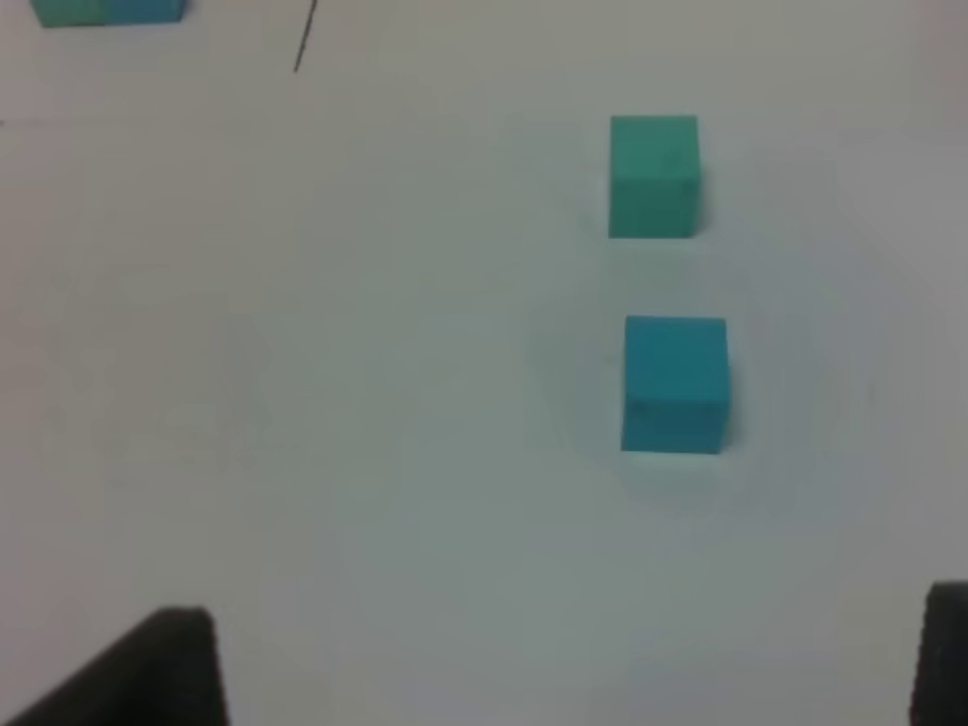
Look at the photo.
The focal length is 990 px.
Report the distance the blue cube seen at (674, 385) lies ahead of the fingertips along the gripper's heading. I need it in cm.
~24.8 cm
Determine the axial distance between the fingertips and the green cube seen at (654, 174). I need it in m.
~0.347 m
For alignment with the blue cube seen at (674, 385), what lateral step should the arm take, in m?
0.061 m right
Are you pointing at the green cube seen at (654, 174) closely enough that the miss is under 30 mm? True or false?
False
